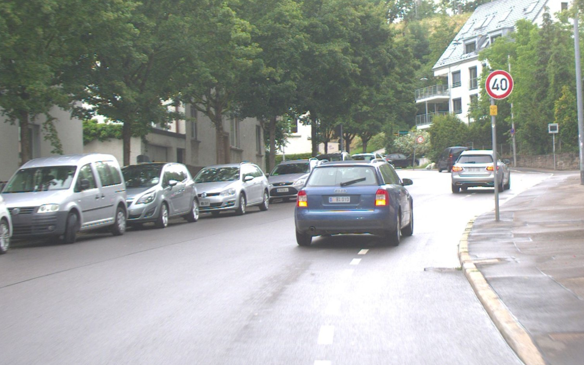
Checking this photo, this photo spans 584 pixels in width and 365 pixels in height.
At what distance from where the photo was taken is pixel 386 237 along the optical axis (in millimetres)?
21790

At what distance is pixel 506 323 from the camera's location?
11920mm

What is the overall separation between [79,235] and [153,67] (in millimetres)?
13015

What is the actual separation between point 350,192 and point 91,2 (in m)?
10.9

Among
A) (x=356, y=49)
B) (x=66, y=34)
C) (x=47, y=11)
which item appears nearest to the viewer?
(x=47, y=11)

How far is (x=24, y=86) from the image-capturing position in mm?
30304

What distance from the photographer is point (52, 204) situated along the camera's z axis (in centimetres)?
2618

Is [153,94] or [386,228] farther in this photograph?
[153,94]

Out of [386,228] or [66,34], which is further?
[66,34]

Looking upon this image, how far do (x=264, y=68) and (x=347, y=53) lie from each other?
9.83m

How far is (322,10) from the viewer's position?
52611mm

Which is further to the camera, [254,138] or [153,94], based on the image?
[254,138]

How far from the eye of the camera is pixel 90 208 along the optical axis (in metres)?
27.0

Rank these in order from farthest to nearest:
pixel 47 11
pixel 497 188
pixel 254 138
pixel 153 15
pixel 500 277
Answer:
pixel 254 138
pixel 497 188
pixel 153 15
pixel 47 11
pixel 500 277

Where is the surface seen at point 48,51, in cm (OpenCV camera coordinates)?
(-558, -298, 3060)

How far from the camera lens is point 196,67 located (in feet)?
133

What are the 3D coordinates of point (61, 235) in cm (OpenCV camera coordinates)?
(-455, 103, 2641)

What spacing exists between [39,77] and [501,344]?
20.3 meters

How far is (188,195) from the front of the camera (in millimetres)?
32869

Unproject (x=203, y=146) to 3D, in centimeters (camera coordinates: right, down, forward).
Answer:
(-362, -146, 5488)

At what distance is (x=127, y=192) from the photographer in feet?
95.2

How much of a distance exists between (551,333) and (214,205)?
86.7 ft

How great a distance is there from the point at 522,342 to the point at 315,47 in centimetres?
3707
